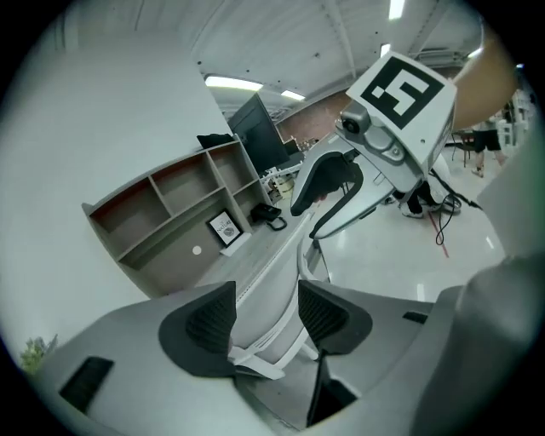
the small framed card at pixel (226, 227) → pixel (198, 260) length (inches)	9.9
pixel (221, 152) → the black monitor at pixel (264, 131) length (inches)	22.1
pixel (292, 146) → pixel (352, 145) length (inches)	114.8
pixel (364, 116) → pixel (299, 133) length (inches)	245.1
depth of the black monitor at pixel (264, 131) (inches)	42.4
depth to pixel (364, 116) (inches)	2.9
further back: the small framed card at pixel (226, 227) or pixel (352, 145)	small framed card at pixel (226, 227)
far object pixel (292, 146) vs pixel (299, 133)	pixel (299, 133)
